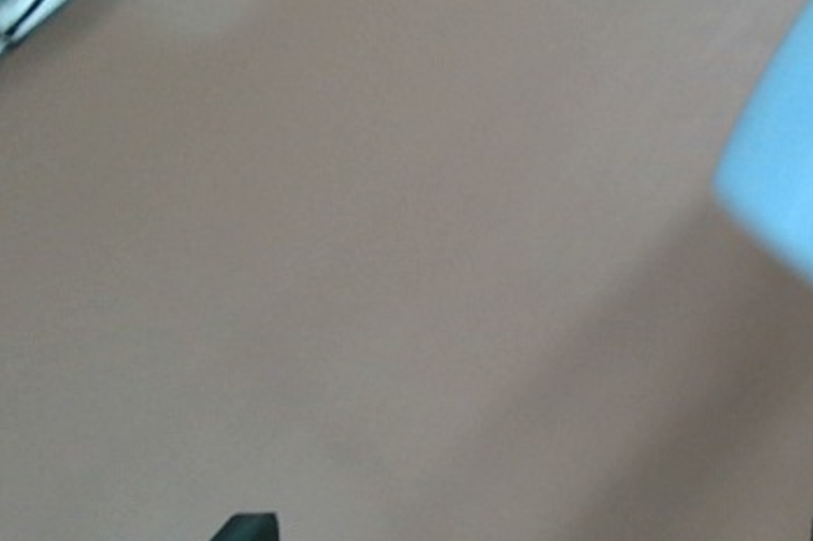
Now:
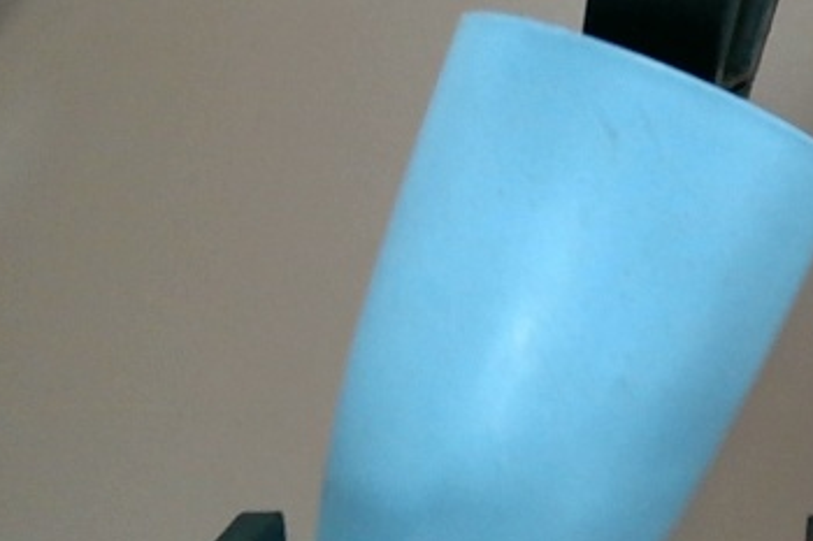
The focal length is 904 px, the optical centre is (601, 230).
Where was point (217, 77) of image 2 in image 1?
out of view
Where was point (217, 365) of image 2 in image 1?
[451, 149]
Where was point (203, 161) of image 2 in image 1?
out of view
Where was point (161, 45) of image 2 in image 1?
out of view
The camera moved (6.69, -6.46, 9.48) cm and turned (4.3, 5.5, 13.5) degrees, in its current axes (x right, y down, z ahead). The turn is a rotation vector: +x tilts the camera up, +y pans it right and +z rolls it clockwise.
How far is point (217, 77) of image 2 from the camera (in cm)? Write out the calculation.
In image 1: out of view, so can't triangulate
Depth by eye ≈ 65.2 cm
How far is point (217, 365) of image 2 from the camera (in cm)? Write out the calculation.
In image 1: (451, 149)
Lens distortion: small
Without the rotation = (451, 149) rotated by (-4.3, -5.5, -13.5) degrees = (354, 264)
Disparity in x = 354 − 217 = 137 px
Pixels from centre = 354 − 601 = -247 px
Depth = (focal length × move right − pixels from centre × move ahead) / disparity = (904 × 6.69 − (-247) × 9.48) / 137 = (6047.76 − (-2341.56)) / 137 = 8389.32 / 137 = 61.2 cm
